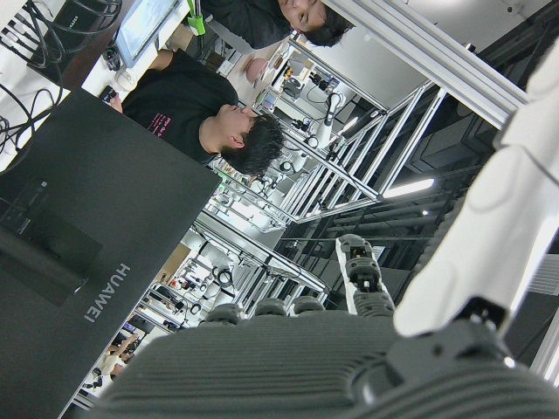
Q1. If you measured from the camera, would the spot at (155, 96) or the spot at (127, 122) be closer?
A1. spot at (127, 122)

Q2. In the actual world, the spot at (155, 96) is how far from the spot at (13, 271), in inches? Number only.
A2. 38.1

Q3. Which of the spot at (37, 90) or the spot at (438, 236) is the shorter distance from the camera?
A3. spot at (438, 236)

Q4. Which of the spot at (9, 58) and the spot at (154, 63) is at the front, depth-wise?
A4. spot at (9, 58)

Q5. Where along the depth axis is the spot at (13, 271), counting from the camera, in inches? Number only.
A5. 25.9

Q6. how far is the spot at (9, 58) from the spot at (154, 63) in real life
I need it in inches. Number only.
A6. 34.7

